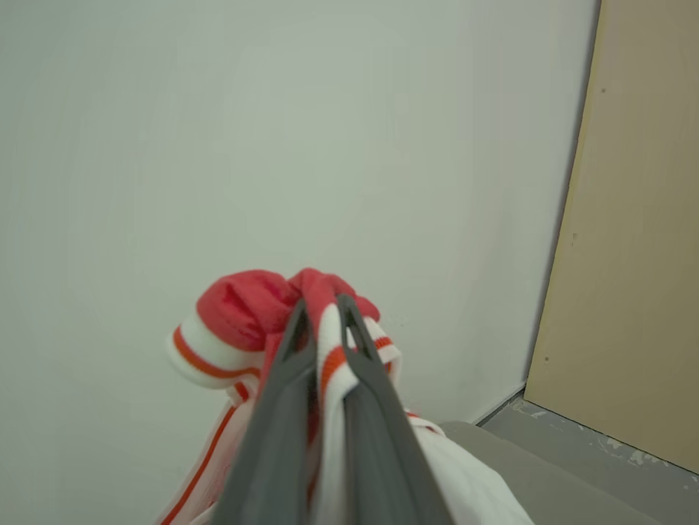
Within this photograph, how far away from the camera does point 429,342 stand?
834 mm

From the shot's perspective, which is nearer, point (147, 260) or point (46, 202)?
point (46, 202)

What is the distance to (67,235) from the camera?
319 mm

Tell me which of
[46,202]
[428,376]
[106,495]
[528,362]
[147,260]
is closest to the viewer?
[46,202]

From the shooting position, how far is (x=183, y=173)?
37.9 centimetres

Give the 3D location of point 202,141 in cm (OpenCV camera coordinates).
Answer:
(-16.5, -13.5, 38.4)

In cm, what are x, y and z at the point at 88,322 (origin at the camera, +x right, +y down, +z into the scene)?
(-30.2, 7.0, 38.7)

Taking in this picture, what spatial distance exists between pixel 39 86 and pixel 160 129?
0.11 metres

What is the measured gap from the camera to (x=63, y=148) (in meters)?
0.30

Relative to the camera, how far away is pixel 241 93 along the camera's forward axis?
0.40 meters

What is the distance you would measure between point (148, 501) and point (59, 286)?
0.36 m

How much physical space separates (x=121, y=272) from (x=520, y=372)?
131.1 centimetres

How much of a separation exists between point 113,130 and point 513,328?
44.91 inches

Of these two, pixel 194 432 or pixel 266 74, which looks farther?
pixel 194 432

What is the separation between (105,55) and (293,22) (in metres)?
0.23

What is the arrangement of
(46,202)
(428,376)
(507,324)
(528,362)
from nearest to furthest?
(46,202), (428,376), (507,324), (528,362)

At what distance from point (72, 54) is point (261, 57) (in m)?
0.20

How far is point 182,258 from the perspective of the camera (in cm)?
39.6

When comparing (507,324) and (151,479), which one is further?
(507,324)

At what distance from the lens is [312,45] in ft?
1.49

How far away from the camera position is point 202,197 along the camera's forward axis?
39.9 cm

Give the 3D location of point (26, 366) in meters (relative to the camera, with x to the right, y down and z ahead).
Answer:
(-0.361, 0.117, 0.363)

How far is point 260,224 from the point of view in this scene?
0.46m
